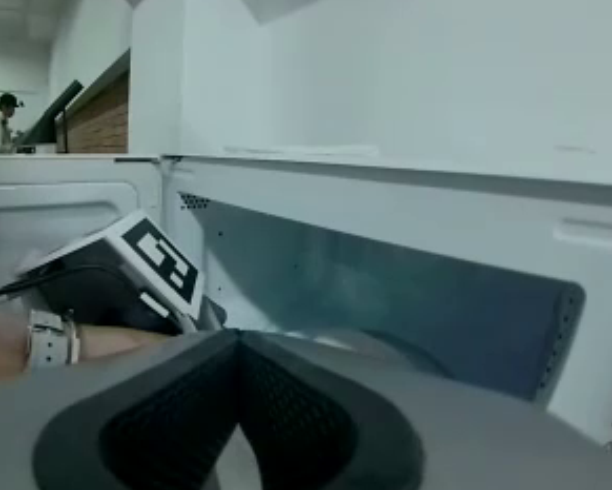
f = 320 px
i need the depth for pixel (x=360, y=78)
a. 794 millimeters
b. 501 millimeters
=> b.
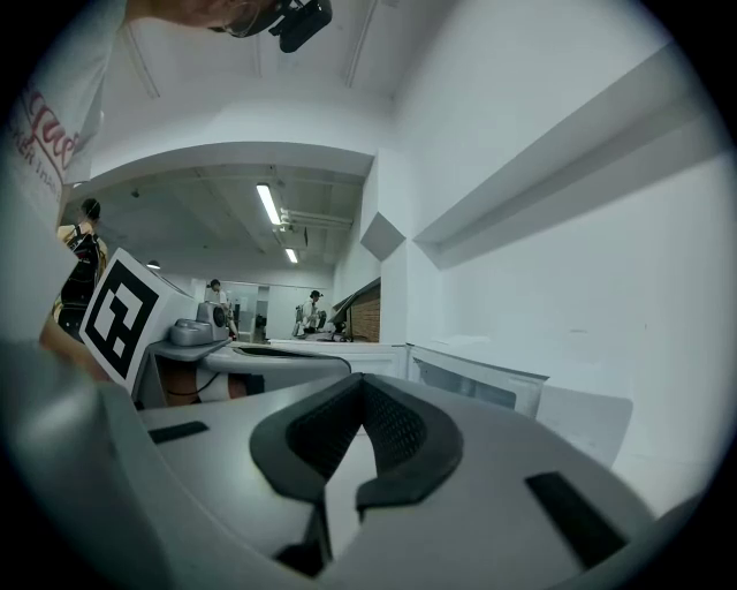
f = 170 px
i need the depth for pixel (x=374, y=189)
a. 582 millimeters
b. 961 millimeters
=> b.
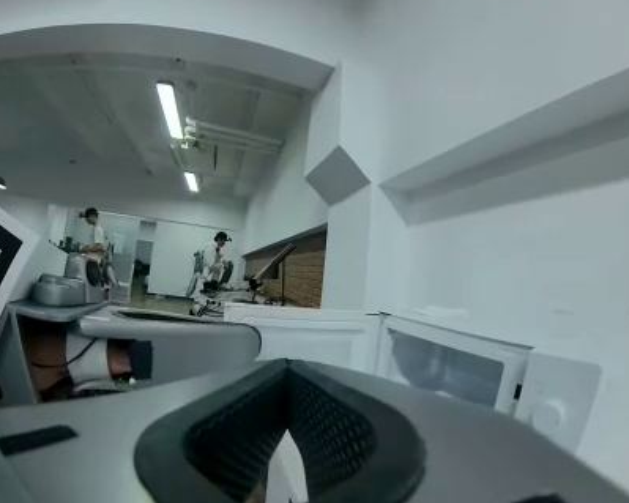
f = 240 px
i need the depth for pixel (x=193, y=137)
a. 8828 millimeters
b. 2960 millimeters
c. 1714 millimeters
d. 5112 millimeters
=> b.
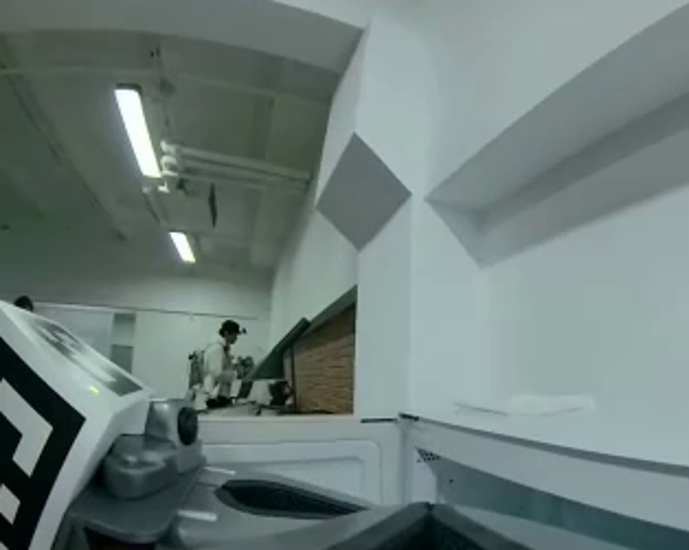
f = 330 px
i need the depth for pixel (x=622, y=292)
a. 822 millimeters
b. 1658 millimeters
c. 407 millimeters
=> c.
